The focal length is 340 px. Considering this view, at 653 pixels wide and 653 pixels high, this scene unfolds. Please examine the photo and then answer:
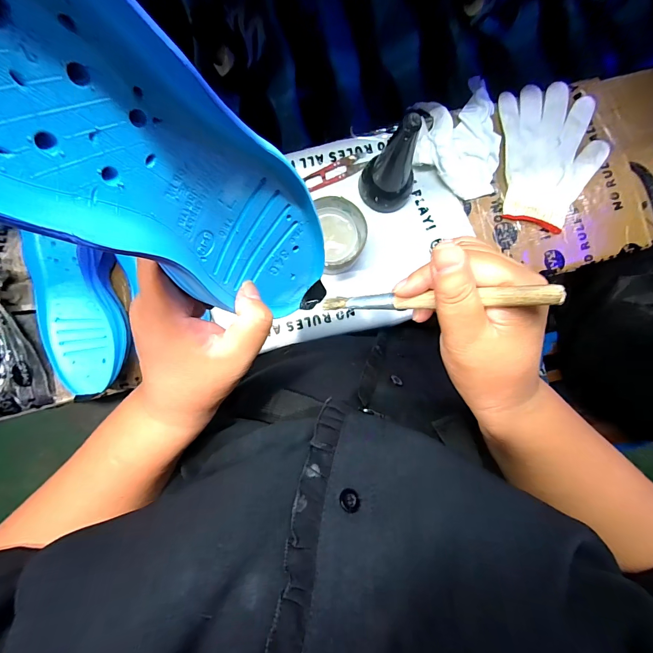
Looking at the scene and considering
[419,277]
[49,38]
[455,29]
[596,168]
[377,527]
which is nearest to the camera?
[49,38]

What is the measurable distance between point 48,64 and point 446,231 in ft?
1.420

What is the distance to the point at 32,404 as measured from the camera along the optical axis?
440mm

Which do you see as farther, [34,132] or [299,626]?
[299,626]

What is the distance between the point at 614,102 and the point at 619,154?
74 mm

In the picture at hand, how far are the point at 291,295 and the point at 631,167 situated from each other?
1.752 ft

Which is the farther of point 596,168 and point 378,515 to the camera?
point 596,168

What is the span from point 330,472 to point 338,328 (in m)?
0.267

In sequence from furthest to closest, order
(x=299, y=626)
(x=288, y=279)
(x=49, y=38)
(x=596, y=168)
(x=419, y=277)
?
(x=596, y=168) > (x=288, y=279) > (x=419, y=277) > (x=299, y=626) > (x=49, y=38)

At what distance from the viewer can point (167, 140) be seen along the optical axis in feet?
0.428

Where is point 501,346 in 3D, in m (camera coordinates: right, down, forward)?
(0.097, 0.011, 0.185)

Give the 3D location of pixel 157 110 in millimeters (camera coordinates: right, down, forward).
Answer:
(-61, -78, 122)

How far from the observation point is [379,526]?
0.588 ft

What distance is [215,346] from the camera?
205 mm

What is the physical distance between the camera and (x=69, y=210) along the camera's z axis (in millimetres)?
111

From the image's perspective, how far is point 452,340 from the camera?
190mm

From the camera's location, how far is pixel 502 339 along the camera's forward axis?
18.4 centimetres

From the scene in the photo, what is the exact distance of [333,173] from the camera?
44.6cm

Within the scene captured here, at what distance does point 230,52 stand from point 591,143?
20.02 inches

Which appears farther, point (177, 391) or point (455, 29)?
point (455, 29)

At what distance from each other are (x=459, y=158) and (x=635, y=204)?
9.86 inches

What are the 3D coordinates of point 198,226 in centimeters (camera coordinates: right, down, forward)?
(-6.3, -4.9, 16.6)

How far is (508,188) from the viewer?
44.9 centimetres
